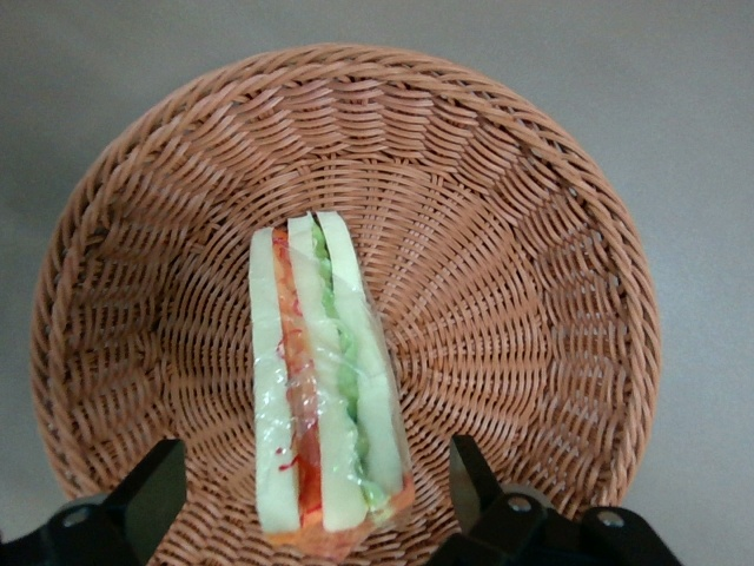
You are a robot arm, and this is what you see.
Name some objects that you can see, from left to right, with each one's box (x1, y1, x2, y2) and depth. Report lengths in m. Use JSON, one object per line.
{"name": "brown wicker basket", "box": [32, 45, 660, 565], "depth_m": 0.247}
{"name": "wrapped sandwich", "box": [249, 212, 414, 560], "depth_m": 0.149}

